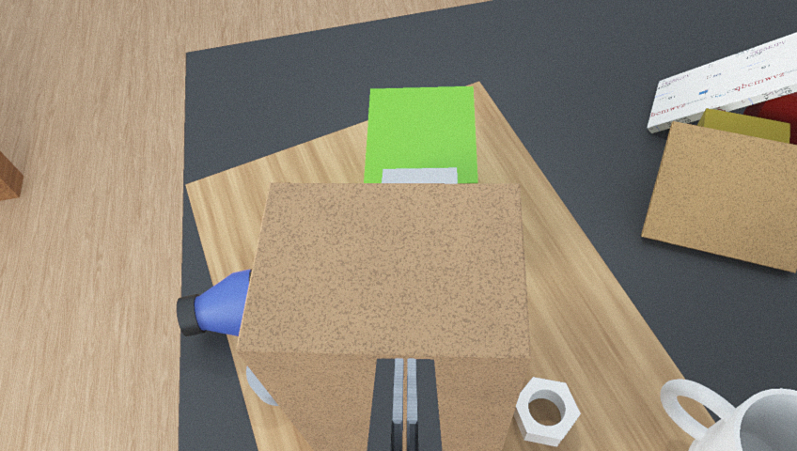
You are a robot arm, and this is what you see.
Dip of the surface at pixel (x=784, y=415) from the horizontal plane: 90 degrees
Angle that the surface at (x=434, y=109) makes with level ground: 0 degrees
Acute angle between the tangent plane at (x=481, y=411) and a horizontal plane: 90 degrees
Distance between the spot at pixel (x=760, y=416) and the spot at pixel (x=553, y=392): 127 mm
